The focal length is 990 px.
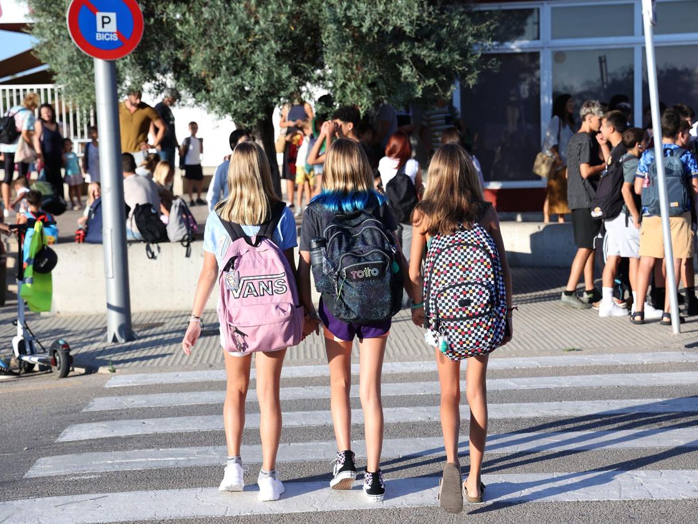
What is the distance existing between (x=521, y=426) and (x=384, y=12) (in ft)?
18.5

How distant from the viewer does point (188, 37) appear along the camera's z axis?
1123 centimetres

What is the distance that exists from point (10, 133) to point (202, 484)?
1321 centimetres

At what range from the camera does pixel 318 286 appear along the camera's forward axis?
502cm

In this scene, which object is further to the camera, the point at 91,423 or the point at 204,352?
the point at 204,352

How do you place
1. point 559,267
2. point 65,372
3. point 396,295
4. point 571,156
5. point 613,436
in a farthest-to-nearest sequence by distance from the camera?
point 559,267, point 571,156, point 65,372, point 613,436, point 396,295

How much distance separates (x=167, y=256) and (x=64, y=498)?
5.90 m

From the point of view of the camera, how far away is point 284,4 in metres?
10.9

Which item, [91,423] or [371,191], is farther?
[91,423]

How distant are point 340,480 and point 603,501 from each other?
1336 mm

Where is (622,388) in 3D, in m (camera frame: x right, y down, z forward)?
(2.04, 0.94, 7.36)

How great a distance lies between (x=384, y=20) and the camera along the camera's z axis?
10.7 meters

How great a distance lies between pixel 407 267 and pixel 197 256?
616cm

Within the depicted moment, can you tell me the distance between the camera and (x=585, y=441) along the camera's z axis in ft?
19.8

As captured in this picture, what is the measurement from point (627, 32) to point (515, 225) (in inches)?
188

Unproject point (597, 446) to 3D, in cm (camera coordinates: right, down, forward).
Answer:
(149, 111, 593)

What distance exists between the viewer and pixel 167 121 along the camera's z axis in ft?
57.0

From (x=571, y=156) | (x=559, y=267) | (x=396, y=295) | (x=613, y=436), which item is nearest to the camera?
(x=396, y=295)

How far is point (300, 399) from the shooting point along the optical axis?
7327 millimetres

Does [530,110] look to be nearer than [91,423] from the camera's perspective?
No

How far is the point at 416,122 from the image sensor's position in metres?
14.8

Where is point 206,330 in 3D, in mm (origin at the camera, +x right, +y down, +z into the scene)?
(-1442, 698, 10042)

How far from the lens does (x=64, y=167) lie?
18415mm
